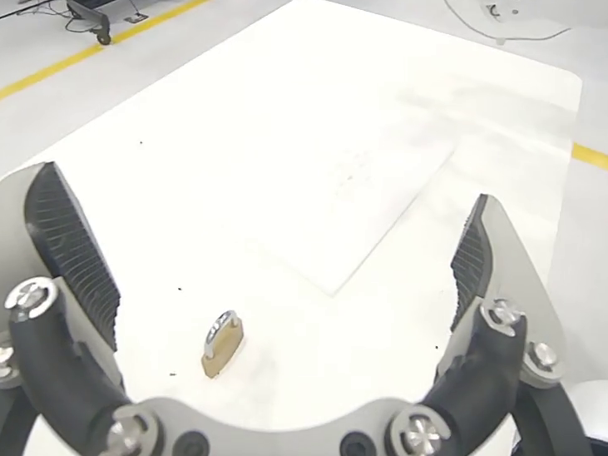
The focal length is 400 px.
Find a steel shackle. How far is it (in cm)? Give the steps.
Pixel: (222, 343)
Endpoints: (204, 372), (238, 315)
Size in the image = sqrt((238 - 204)^2 + (372 - 315)^2) = 66 px
True size ≈ 5.0 cm
Distance from the camera = focal length * true size / size in the image = 400 * 5.0 / 66 = 30.3 cm
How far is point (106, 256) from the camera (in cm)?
40.6
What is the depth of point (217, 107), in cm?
59.2
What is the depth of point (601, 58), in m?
2.016
